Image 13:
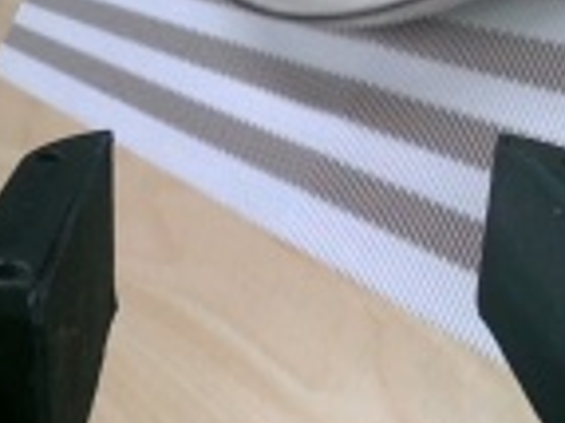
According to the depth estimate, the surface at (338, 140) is 239 millimeters from the camera.
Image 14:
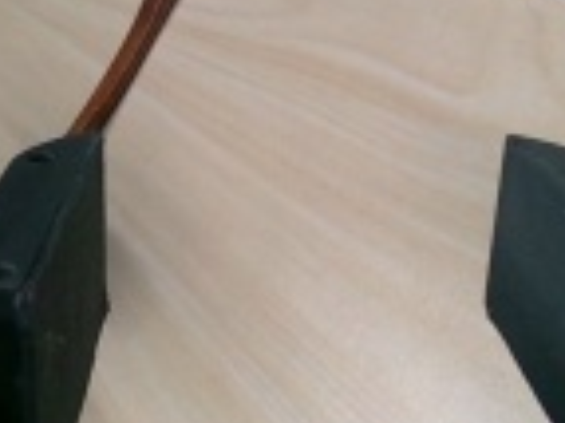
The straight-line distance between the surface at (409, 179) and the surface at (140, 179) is 114 millimeters.
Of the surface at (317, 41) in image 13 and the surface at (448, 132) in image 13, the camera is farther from the surface at (317, 41) in image 13.
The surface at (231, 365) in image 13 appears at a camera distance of 241 millimeters.
